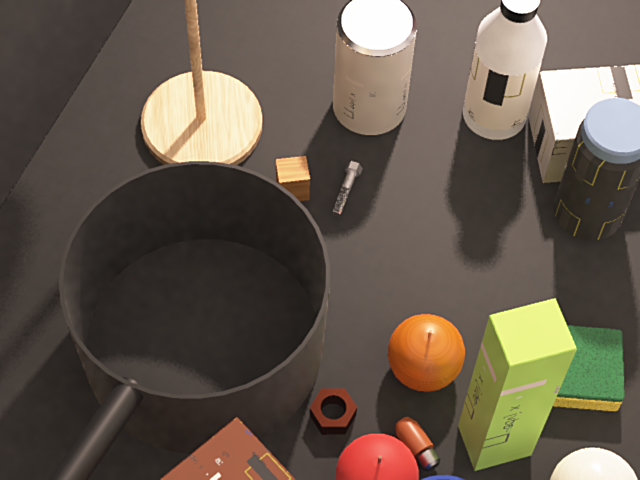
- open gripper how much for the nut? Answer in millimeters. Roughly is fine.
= 36
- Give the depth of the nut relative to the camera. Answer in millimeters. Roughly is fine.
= 1062
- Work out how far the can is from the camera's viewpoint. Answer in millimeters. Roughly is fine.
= 1108
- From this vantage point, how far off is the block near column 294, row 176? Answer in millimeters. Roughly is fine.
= 1138
